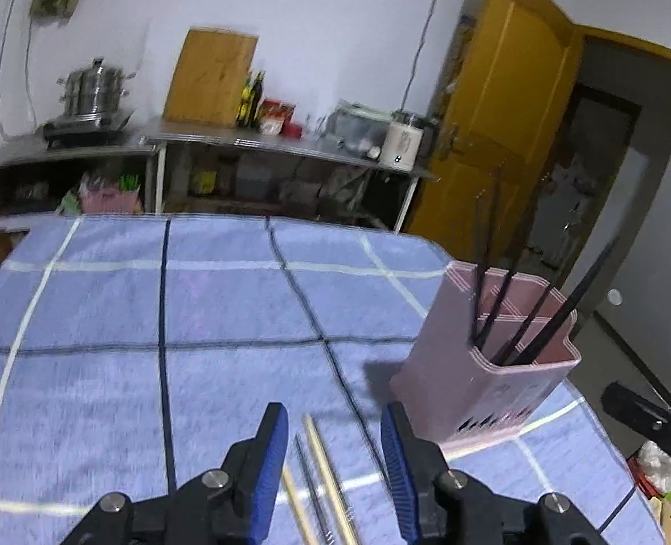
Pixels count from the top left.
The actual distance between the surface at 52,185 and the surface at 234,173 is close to 0.789 meters.
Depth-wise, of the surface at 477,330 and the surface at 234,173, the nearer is the surface at 477,330.
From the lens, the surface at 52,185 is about 0.959 meters away.
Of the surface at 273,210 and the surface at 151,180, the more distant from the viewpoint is the surface at 273,210.
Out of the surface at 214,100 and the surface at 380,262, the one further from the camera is the surface at 214,100.
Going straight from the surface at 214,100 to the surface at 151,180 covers 0.504 meters.
